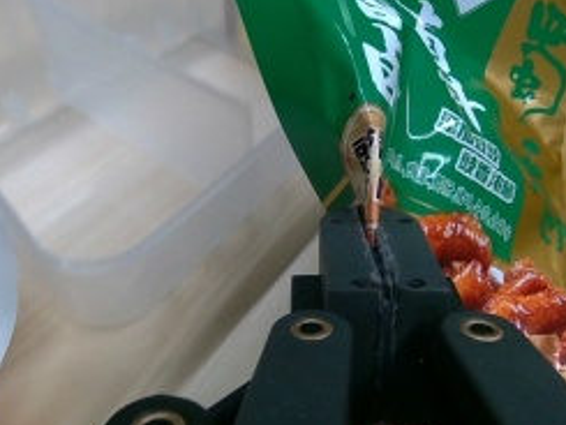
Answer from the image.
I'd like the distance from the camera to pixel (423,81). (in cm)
Estimated at 13.1 centimetres.

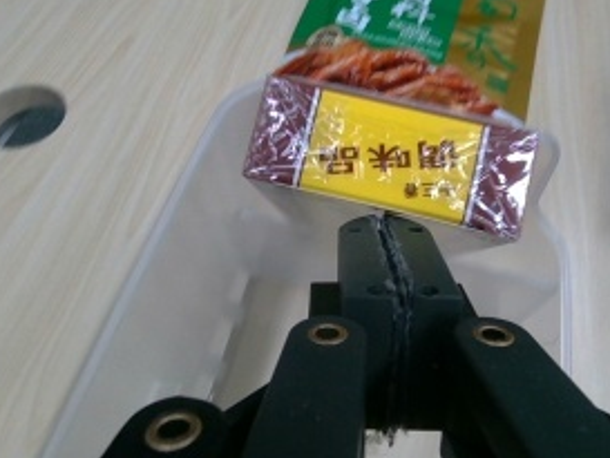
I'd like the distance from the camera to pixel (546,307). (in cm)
Estimated at 23.3 centimetres.

